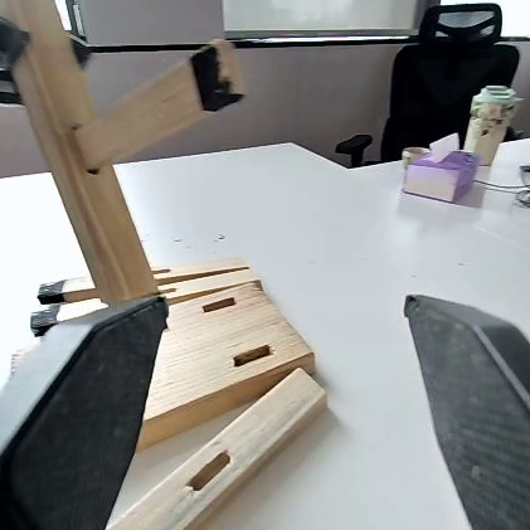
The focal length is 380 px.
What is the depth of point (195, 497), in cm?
23.5
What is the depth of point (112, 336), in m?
0.08
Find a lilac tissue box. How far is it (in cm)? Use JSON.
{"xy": [446, 180], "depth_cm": 68.0}
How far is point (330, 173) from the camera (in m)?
0.83
